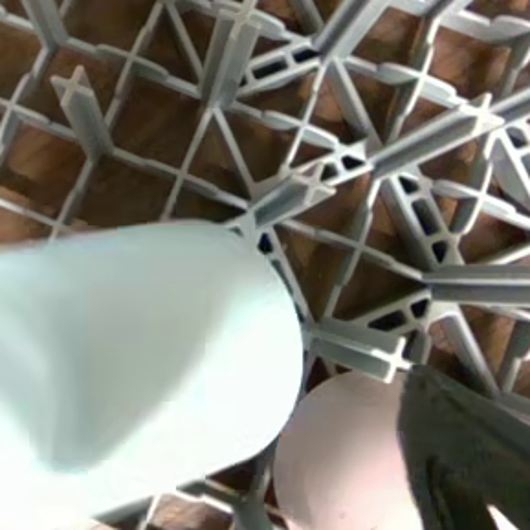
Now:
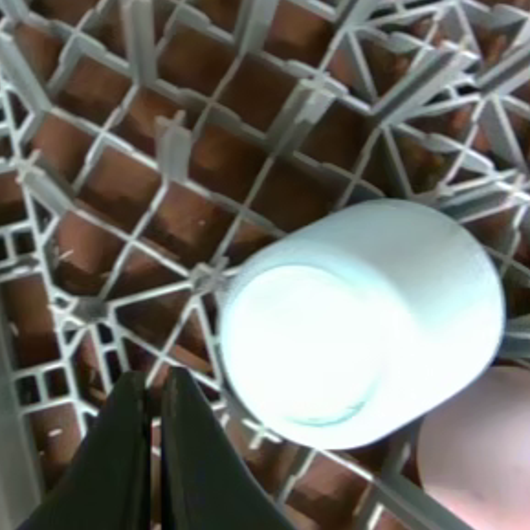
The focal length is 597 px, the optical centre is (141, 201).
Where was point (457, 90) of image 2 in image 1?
[294, 57]
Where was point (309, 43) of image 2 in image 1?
[123, 22]
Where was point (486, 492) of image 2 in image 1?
out of view
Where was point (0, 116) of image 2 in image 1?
out of view
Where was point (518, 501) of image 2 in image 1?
out of view
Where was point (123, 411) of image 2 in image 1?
on the gripper
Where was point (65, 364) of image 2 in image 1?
out of view
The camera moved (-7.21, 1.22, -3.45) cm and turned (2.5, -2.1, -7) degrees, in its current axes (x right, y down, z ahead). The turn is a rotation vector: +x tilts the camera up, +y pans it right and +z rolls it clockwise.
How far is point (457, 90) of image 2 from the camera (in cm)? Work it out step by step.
Same point in image 1: (294, 57)
Lens distortion: small
With the camera's turn undone = (294, 57) rotated by (-2.5, 2.1, 7) degrees = (331, 104)
Parallax in x = 331 - 457 = -126 px
Pixels from centre = 331 - 141 = 190 px
Depth = (focal length * move right - pixels from centre * move ahead) / parallax = (597 * (-7.21) - 190 * (-3.45)) / (-126) = (-4304.37 - (-655.5)) / (-126) = -3648.87 / (-126) = 29.0 cm
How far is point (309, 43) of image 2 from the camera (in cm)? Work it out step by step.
Same point in image 1: (123, 22)
Lens distortion: small
With the camera's turn undone = (123, 22) rotated by (-2.5, 2.1, 7) degrees = (165, 50)
Parallax in x = 165 - 309 = -144 px
Pixels from centre = 165 - 141 = 24 px
Depth = (focal length * move right - pixels from centre * move ahead) / parallax = (597 * (-7.21) - 24 * (-3.45)) / (-144) = (-4304.37 - (-82.8)) / (-144) = -4221.57 / (-144) = 29.3 cm
